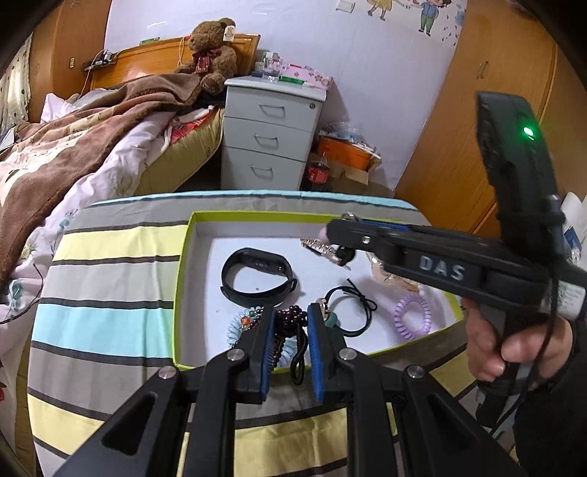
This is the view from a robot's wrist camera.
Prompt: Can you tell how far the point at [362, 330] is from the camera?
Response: 7.6 inches.

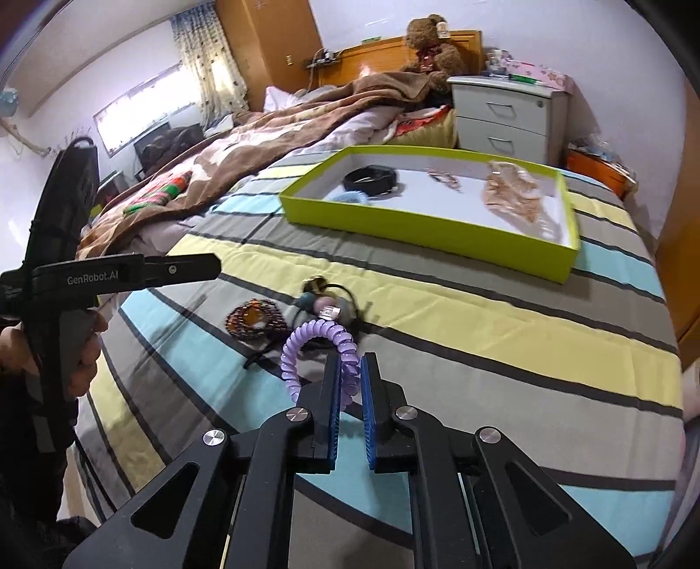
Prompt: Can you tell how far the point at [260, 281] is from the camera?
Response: 9.0 inches.

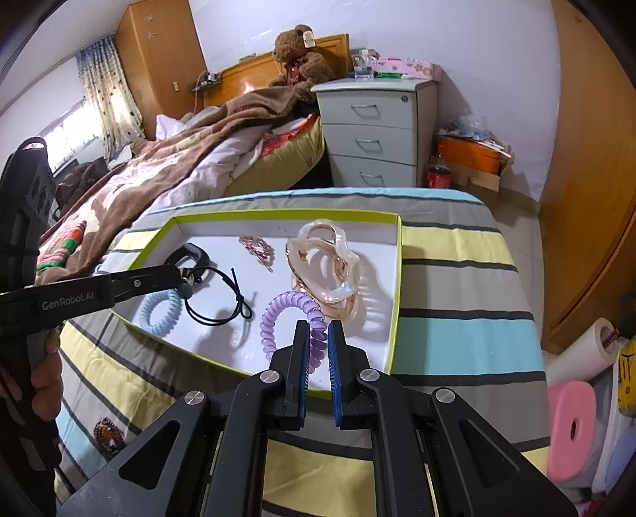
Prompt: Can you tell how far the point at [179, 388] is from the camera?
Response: 6.1 inches.

